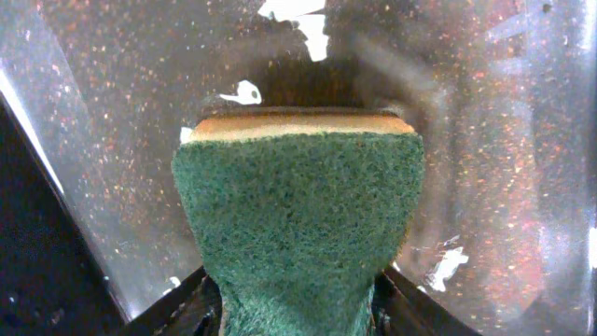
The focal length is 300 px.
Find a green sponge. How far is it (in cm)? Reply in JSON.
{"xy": [298, 215], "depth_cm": 6.9}
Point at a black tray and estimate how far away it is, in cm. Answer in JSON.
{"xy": [505, 140], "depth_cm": 9.1}
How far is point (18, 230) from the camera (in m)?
0.088
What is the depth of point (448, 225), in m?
0.100
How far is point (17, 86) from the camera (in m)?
0.088
